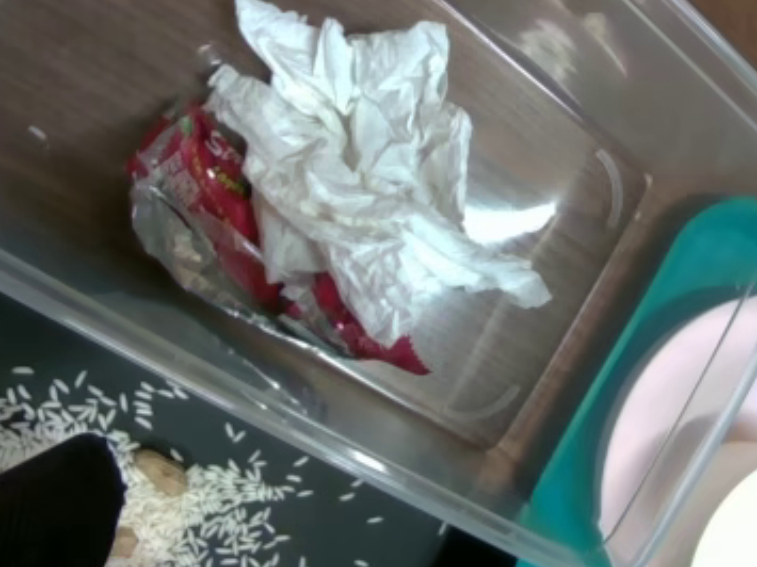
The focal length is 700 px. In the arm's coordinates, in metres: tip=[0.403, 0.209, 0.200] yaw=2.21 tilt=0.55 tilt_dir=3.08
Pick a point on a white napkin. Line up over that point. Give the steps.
White napkin: at (355, 133)
Spot straight below the gripper: (274, 297)
Gap right in the picture ~ 0.030 m
Gap up in the picture ~ 0.062 m
Picture right, in the arm's axes = (cos(yaw), sin(yaw)) = (cos(2.21), sin(2.21)) = (-0.597, 0.803)
Picture up, in the arm's axes = (-sin(yaw), cos(yaw)) = (-0.803, -0.597)
Move = gap right * picture right + gap up * picture up = 0.030 * (-0.597, 0.803) + 0.062 * (-0.803, -0.597) = (-0.068, -0.013) m
Goal = tip + move = (0.403, 0.209) + (-0.068, -0.013) = (0.335, 0.196) m
Length of the move = sqrt((-0.068)**2 + (-0.013)**2) = 0.069 m
Lined up before the move (within 0.02 m)? 0.069 >= 0.02, so no
